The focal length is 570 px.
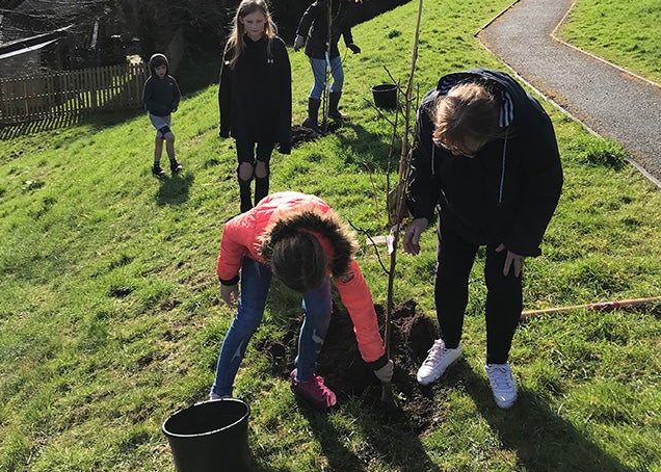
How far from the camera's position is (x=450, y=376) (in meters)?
3.45

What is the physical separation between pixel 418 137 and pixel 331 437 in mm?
1738

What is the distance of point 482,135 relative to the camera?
7.61 ft

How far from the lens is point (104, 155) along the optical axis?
1060cm

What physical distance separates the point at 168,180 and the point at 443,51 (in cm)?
630

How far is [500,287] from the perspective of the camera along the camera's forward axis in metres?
2.91

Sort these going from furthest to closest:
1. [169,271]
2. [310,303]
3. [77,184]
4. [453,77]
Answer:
[77,184], [169,271], [310,303], [453,77]

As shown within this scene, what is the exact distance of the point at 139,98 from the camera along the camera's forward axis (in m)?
15.9

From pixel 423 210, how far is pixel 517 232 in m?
0.49

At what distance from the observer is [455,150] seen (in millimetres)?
2400

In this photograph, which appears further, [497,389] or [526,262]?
[526,262]

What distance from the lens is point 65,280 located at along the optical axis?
6231mm

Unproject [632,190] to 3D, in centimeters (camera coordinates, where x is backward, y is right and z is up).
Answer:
(-531, 286, 43)

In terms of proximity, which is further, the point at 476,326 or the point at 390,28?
the point at 390,28

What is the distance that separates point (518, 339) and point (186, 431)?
2.15 metres

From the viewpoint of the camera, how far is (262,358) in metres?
3.96

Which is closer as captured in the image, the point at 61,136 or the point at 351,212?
the point at 351,212

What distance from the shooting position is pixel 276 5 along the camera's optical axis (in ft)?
85.1

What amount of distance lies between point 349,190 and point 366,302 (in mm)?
3414

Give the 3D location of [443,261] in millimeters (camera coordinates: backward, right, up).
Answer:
(-3117, 623, -140)

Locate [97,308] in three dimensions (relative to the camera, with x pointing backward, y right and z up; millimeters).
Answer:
(-5284, -2150, -666)

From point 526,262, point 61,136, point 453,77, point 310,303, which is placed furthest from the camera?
point 61,136

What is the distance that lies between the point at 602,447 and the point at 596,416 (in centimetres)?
23
